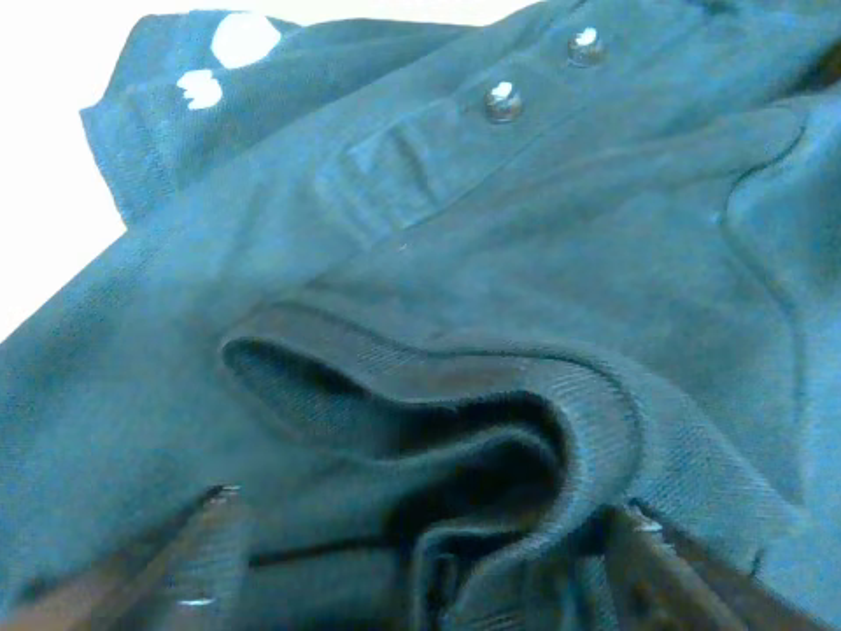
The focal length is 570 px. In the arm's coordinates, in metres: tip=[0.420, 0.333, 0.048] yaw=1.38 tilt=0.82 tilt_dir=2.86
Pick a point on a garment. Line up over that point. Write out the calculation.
Garment: pixel (445, 323)
Spot straight below the gripper: (410, 520)
Offset right in the image ≈ 0.008 m
Offset up in the image ≈ 0.048 m
Image right, in the arm's axes = (cos(yaw), sin(yaw)) = (cos(1.38), sin(1.38)) = (0.190, 0.982)
Image up, in the arm's axes = (-sin(yaw), cos(yaw)) = (-0.982, 0.190)
Move = offset right * image right + offset up * image up = 0.008 * (0.190, 0.982) + 0.048 * (-0.982, 0.190) = (-0.046, 0.017) m
Goal = tip + move = (0.420, 0.333) + (-0.046, 0.017) = (0.374, 0.350) m
Length of the move = sqrt((-0.046)^2 + 0.017^2) = 0.049 m
Lined up before the move (within 0.02 m)? 0.049 >= 0.02, so no
